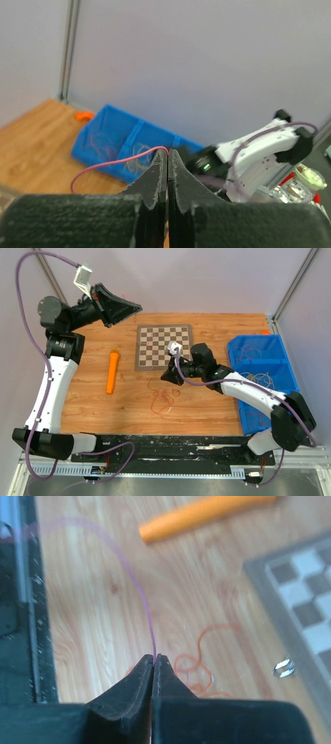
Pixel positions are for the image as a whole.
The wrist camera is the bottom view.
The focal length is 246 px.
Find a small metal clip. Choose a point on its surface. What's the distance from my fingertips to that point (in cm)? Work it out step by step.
Where the fingertips would meet: at (152, 661), depth ≈ 14.9 cm
Small metal clip: at (283, 667), depth ≈ 29.9 cm
Ahead = object depth − fingertip depth = 29.9 − 14.9 = 15.0 cm
Right of the fingertips ≈ 15.5 cm
Down from the fingertips ≈ 2.6 cm
Straight-line distance = √(ahead² + right² + down²) = √(15.0² + 15.5² + 2.6²) = 21.7 cm
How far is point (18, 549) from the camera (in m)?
0.45
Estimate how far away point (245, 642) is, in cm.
31.8
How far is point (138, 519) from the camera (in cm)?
41.7
